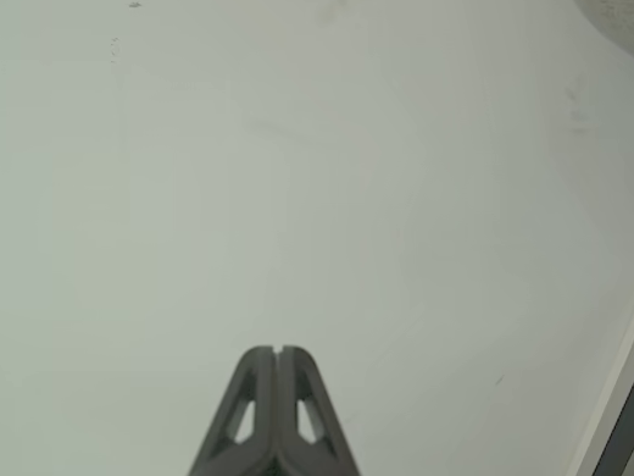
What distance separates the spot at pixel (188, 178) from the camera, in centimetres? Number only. 54.1
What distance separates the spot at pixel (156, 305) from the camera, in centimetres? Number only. 57.7
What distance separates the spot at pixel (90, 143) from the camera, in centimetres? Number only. 52.2
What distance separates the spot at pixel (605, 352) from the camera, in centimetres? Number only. 64.1
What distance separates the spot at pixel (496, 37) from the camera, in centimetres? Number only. 52.8
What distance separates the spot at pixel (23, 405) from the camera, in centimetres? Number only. 59.9
